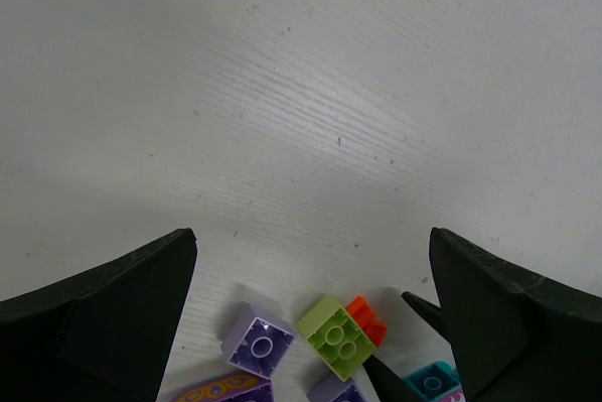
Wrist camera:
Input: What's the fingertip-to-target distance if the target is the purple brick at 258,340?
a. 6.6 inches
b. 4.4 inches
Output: b
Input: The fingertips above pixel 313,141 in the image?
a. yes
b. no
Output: b
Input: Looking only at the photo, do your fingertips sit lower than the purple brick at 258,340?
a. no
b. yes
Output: a
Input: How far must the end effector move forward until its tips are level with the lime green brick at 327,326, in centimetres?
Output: 1.1 centimetres
